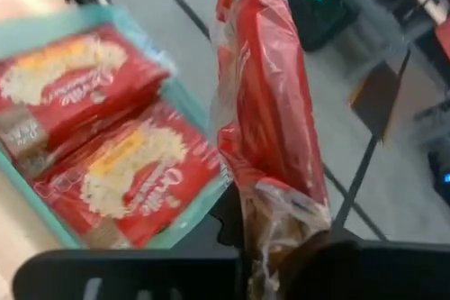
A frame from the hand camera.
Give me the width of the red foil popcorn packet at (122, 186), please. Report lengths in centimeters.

~14.8 cm

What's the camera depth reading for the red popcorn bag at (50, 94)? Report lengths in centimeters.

~26.3 cm

